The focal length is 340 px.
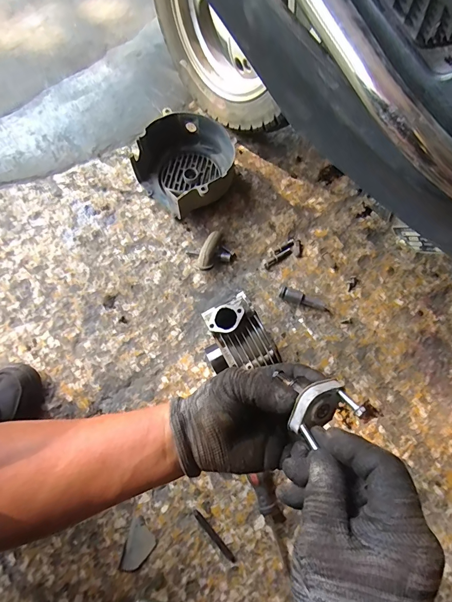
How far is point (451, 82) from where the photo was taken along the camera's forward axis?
0.627ft

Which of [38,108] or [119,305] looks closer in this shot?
[119,305]

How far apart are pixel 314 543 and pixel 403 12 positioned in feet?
1.016

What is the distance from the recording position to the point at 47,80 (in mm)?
780

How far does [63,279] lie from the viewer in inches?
23.55

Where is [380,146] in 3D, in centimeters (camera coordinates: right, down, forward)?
(10.4, -10.4, 22.9)

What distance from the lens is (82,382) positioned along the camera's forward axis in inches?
21.57

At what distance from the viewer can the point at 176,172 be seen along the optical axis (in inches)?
25.94

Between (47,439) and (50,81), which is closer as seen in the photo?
(47,439)

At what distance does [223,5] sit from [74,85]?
64.2cm

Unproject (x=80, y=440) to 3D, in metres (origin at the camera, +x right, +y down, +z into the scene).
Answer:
(-0.118, 0.113, 0.275)

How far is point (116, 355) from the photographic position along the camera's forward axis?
561 millimetres

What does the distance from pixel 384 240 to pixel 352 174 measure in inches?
15.08

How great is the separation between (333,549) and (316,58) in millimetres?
294

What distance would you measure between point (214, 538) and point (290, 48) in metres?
0.564

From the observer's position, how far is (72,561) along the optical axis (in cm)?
46.9

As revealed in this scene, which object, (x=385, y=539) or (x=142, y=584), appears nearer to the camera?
(x=385, y=539)

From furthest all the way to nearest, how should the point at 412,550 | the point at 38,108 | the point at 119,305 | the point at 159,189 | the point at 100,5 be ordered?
the point at 100,5
the point at 38,108
the point at 159,189
the point at 119,305
the point at 412,550

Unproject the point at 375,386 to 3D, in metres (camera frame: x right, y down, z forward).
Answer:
(0.238, 0.136, 0.541)

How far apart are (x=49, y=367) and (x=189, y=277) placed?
27.3cm

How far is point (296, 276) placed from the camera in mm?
604

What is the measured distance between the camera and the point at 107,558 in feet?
1.542

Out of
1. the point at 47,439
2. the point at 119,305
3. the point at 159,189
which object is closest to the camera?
the point at 47,439
